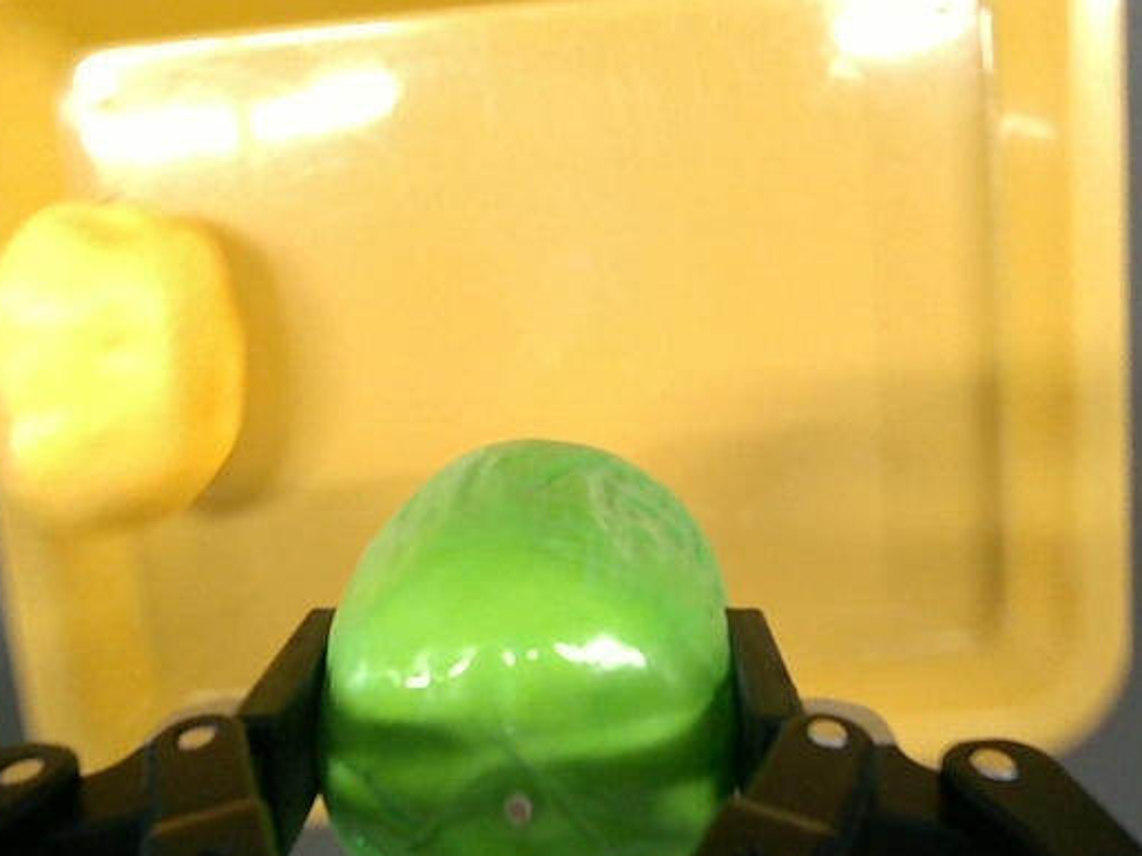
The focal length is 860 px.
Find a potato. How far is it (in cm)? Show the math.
Pixel: (107, 359)
Edge pixels: (84, 202), (141, 515)
Apparent size = √((141 − 84)² + (515 − 202)²) = 318 px
Actual size ≈ 9.1 cm
Depth = focal length × actual size ÷ apparent size = 860 × 9.1 ÷ 318 = 24.6 cm
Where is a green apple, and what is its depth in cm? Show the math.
Pixel: (523, 551)
Edge pixels: (326, 661), (731, 661)
Apparent size = 731 − 326 = 405 px
Actual size ≈ 6.2 cm
Depth = focal length × actual size ÷ apparent size = 860 × 6.2 ÷ 405 = 13.2 cm
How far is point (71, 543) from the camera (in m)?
0.26
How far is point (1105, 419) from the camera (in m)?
0.25
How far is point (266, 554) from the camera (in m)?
0.29
